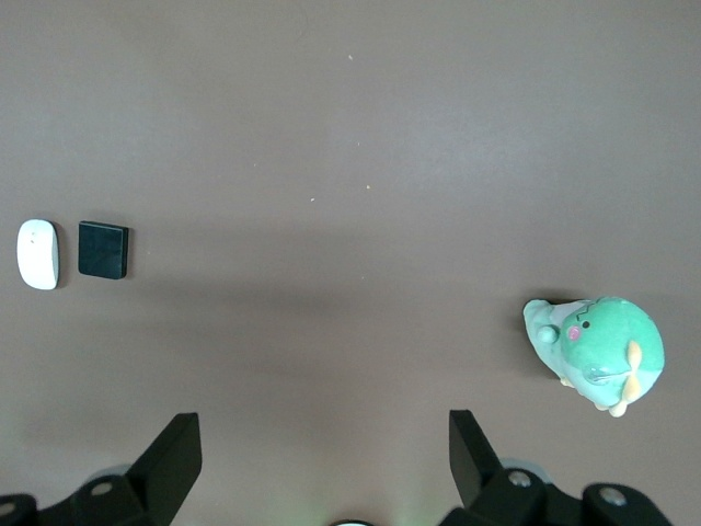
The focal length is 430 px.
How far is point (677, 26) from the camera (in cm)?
53.6
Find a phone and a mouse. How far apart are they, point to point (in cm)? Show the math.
Phone: pixel (103, 250), depth: about 65.0 cm
Mouse: pixel (38, 254), depth: about 66.5 cm
Gap across the image: about 11.2 cm
Depth gap = 66.5 - 65.0 = 1.5 cm
Distance = sqrt(gap across the image^2 + depth gap^2) = sqrt(11.2^2 + 1.5^2) = 11.3 cm
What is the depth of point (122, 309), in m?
0.69
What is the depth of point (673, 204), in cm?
57.6
